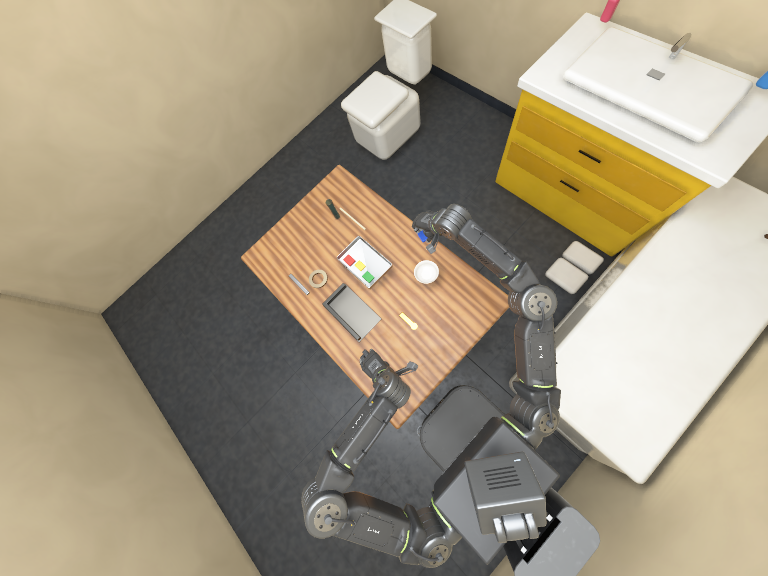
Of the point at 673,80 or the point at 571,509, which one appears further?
the point at 673,80

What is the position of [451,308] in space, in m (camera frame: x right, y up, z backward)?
(0.282, -0.086, -1.273)

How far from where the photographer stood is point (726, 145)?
1258mm

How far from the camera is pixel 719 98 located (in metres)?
1.270

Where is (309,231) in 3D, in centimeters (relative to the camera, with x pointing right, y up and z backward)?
(-36.5, 27.7, -149.6)

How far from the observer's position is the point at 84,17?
1487 mm

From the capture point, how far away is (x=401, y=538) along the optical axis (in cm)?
71.9

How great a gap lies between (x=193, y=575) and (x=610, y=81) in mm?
3097

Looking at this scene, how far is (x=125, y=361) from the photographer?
92.11 inches

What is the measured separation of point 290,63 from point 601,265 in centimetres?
268.2

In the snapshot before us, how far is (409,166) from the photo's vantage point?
2.490 m

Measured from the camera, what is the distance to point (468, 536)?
0.713 metres

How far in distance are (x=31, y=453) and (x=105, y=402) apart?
1.727 ft

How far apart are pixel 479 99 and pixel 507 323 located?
74.96 inches

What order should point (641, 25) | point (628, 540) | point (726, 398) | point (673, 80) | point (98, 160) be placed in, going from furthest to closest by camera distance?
point (98, 160)
point (641, 25)
point (673, 80)
point (726, 398)
point (628, 540)

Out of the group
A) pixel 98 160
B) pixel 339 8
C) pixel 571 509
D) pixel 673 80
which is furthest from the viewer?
pixel 339 8

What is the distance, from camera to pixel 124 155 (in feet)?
6.434

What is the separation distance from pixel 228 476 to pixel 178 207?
202.8 centimetres

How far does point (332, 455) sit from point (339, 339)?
64.4cm

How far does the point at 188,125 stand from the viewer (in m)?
2.111

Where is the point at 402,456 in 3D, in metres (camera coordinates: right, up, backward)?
(0.114, -1.036, -1.877)

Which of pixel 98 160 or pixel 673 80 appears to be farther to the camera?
pixel 98 160

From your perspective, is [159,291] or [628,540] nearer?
[628,540]
